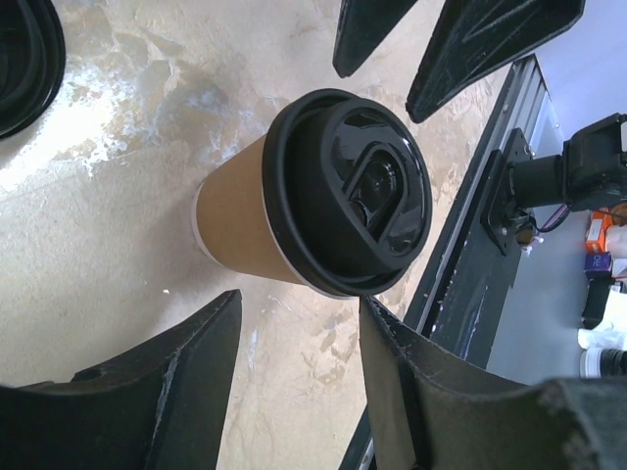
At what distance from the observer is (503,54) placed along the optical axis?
167mm

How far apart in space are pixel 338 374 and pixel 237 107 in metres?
0.199

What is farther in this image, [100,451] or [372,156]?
[372,156]

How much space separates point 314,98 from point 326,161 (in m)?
0.033

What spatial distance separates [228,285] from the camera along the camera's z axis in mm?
226

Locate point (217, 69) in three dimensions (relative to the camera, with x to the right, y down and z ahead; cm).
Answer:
(-6.3, -10.3, 23.2)

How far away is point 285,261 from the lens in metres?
0.144

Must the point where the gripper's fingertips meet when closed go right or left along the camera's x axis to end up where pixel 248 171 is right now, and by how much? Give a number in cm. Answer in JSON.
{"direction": "left", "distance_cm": 2.0}

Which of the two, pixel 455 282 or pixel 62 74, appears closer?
pixel 62 74

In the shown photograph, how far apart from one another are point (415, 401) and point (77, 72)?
204 mm

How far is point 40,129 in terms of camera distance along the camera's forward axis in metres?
0.168

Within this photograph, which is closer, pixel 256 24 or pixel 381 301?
pixel 256 24

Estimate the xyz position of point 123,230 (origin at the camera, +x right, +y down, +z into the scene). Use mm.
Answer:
(-97, -4, 189)

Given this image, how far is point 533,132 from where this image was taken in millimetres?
621

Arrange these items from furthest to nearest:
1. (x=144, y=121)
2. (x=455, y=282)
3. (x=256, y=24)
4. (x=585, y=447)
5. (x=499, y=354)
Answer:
(x=499, y=354)
(x=455, y=282)
(x=256, y=24)
(x=144, y=121)
(x=585, y=447)

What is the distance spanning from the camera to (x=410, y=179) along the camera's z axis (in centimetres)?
16.8

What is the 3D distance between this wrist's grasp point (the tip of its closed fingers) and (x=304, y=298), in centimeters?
11.8

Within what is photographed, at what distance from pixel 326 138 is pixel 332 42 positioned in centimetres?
21.3

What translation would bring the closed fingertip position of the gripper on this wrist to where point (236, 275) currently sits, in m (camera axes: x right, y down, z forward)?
(-0.042, -0.002, 0.082)

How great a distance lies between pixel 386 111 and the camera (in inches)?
6.31

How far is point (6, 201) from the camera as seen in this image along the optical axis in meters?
0.158

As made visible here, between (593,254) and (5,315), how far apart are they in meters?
0.915

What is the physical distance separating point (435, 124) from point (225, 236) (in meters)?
0.311

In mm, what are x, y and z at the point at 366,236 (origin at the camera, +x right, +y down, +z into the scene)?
(16, -1, 132)

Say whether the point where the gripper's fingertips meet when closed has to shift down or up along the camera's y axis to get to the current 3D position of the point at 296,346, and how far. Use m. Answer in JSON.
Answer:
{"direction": "down", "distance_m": 0.048}

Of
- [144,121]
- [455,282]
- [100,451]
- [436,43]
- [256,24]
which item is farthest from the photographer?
[455,282]

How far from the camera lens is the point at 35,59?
0.461ft
